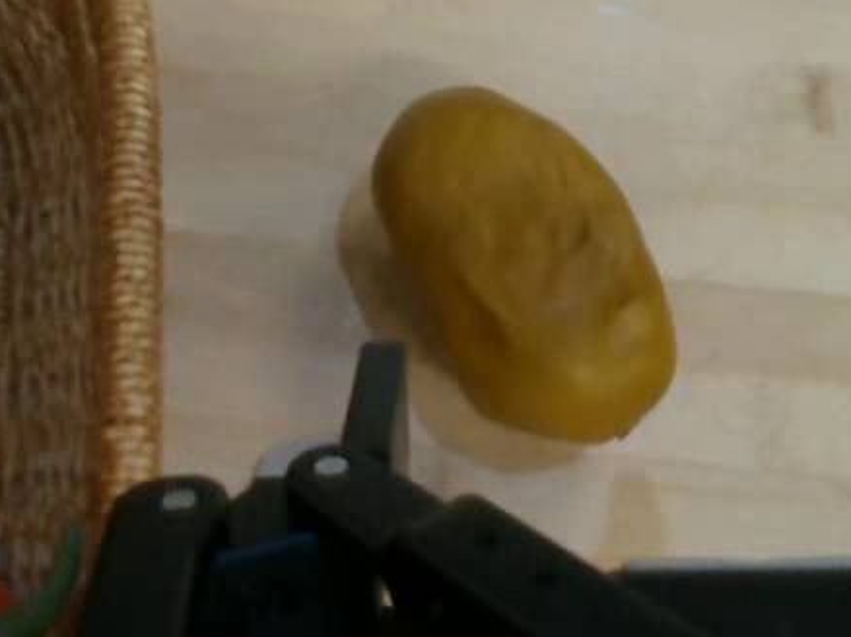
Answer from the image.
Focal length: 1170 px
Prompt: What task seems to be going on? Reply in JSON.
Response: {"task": "picking up the potato, possibly to put it in the basket"}

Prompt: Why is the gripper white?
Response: It's mostly black, not white.

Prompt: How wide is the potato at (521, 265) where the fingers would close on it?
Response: I'd put it at 5.1 centimeters.

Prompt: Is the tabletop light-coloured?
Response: Yes, the tabletop is a pale wood colour.

